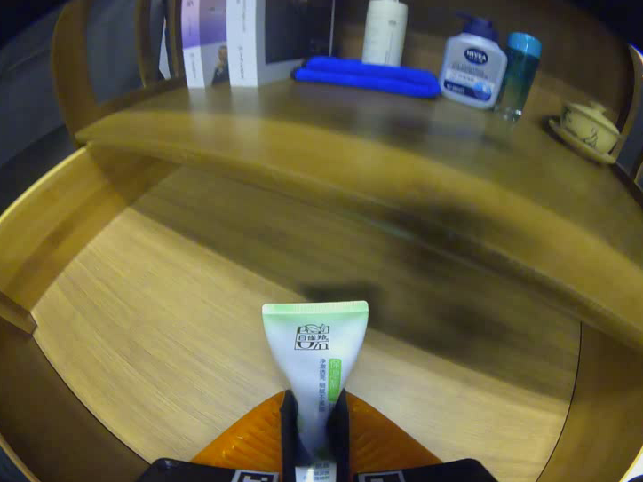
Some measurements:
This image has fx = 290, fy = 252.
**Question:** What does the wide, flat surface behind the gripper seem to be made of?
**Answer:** It seems to be made of wood.

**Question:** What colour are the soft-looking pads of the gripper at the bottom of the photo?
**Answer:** The gripper's pads are orange.

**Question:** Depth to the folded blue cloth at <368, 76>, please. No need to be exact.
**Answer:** 23 centimeters

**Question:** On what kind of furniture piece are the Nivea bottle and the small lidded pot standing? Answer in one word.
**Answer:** Shelf

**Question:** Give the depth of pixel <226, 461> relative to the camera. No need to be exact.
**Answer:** 6 centimeters

